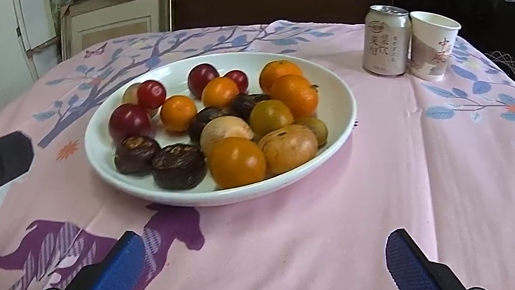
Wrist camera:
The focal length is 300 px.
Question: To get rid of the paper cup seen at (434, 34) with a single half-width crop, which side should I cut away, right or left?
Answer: right

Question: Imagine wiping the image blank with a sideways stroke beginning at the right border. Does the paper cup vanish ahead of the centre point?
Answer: yes

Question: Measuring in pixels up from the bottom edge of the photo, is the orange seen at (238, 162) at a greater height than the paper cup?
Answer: no

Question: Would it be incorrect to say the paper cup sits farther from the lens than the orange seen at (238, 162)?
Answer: no

